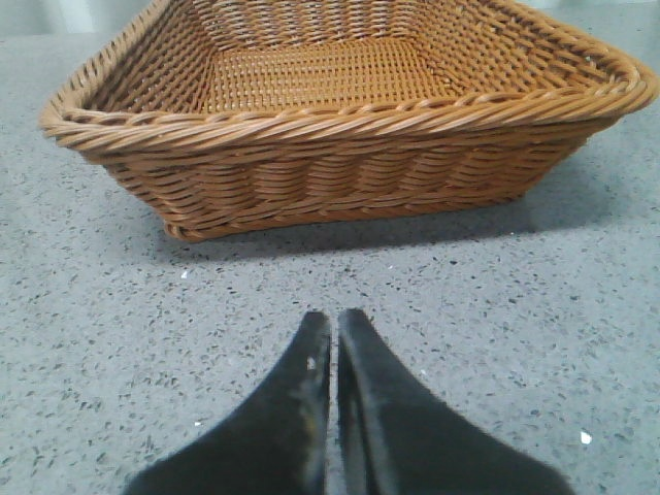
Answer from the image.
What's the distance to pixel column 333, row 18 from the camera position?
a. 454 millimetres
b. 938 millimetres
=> a
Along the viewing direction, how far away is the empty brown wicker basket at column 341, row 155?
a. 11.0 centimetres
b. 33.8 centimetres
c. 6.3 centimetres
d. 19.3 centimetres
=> d
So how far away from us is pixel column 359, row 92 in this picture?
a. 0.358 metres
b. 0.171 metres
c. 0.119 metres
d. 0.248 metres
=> a
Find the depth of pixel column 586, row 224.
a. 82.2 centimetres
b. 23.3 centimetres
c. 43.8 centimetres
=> b
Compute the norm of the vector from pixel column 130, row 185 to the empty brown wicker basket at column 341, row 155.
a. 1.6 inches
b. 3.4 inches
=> b
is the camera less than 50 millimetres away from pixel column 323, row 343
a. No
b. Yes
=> a
